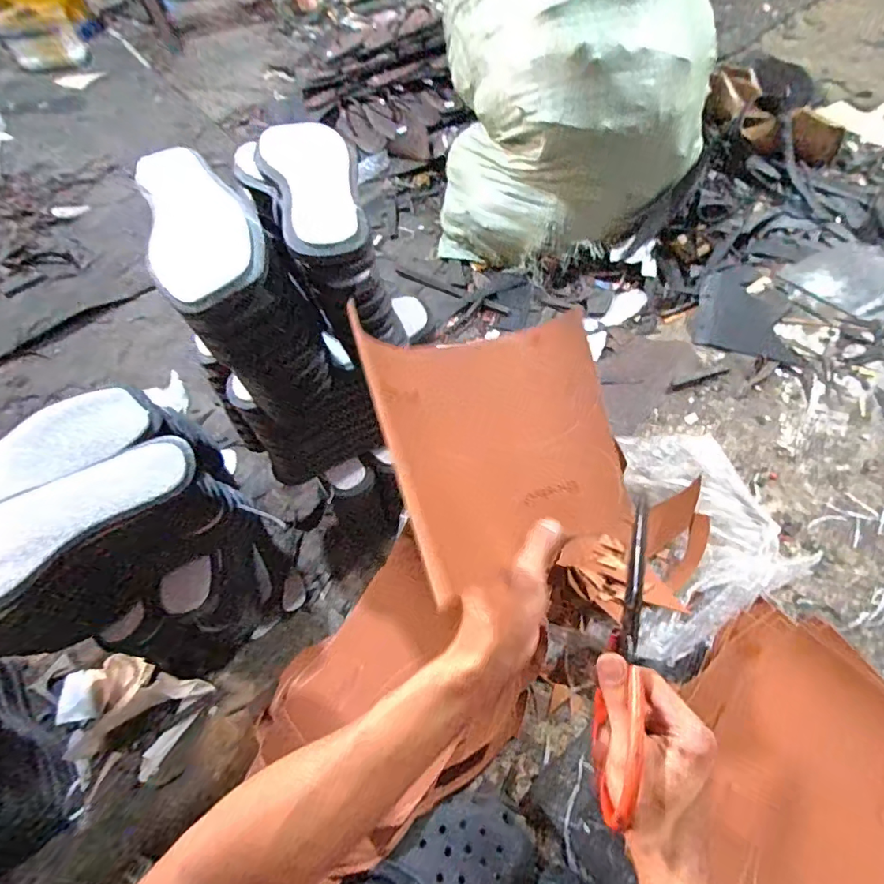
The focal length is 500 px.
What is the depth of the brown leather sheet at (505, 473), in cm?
38.2
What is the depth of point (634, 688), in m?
0.340
